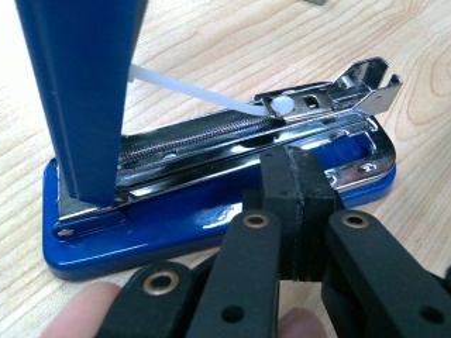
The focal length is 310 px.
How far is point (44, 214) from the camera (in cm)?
10.2
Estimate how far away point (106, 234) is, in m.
0.100
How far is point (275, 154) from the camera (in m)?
0.093
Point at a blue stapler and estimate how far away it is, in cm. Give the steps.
Location: (144, 190)
Edges: (53, 139), (390, 103)
Size in the image = √((390 - 53)² + (139 - 103)²) = 339 px
True size ≈ 10.8 cm
Distance = focal length · true size / size in the image = 310 · 10.8 / 339 = 9.9 cm
